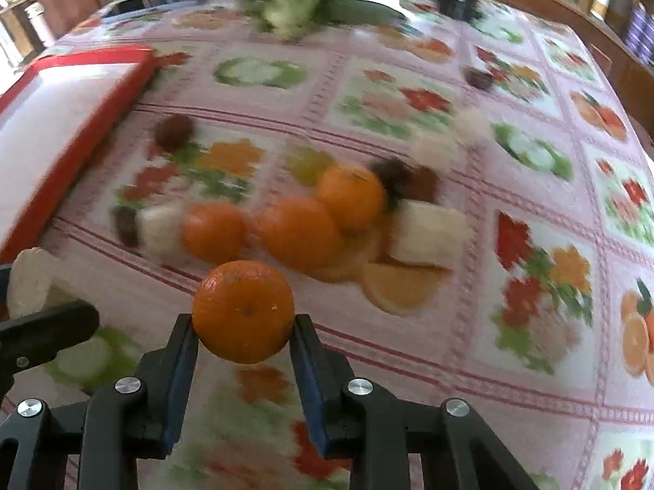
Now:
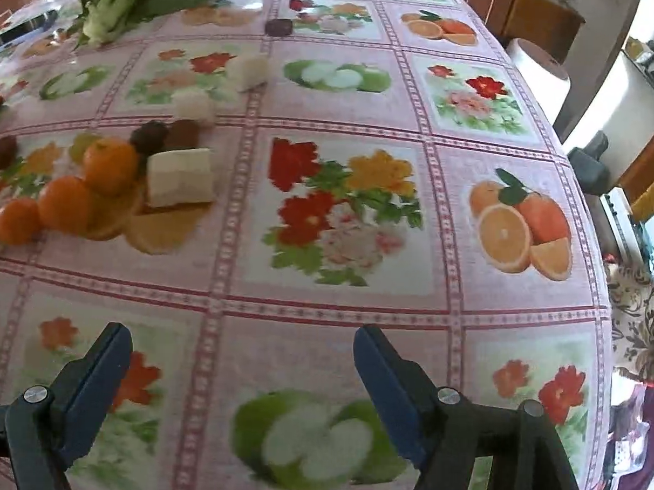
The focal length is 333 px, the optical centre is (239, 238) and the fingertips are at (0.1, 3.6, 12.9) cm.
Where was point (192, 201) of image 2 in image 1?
[437, 265]
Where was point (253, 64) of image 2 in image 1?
[468, 117]
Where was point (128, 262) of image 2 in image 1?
[360, 316]
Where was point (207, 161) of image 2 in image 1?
[465, 229]
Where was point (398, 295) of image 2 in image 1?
[570, 386]
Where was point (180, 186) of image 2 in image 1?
[434, 247]
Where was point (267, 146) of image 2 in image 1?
[491, 217]
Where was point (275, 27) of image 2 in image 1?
[478, 78]
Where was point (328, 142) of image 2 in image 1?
[536, 226]
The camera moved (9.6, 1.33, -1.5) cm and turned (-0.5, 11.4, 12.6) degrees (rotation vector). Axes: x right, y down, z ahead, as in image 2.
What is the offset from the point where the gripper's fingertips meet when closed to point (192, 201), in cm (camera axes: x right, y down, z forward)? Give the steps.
In image 1: (437, 265)
Lens distortion: too large to triangulate
Depth ≈ 18.0 cm
Right of the camera = (x - centre x) · depth / focal length = (192 - 239) · 18.0 / 333 = -2.5 cm
Down from the camera = (y - centre y) · depth / focal length = (201 - 238) · 18.0 / 333 = -2.0 cm
Offset = (right, down, depth) - fingertips = (-2.5, -2.0, 18.0) - (0.1, 3.6, 12.9) = (-2.6, -5.6, 5.1) cm
Is that point where the fingertips would close? no
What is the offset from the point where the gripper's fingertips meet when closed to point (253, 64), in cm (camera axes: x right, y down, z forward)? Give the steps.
In image 1: (468, 117)
Lens distortion: too large to triangulate
Depth ≈ 21.2 cm
Right of the camera ≈ 1.0 cm
Down from the camera ≈ -12.3 cm
Offset = (right, down, depth) - fingertips = (1.0, -12.3, 21.2) - (0.1, 3.6, 12.9) = (0.9, -15.9, 8.3) cm
Is that point where the fingertips would close? no
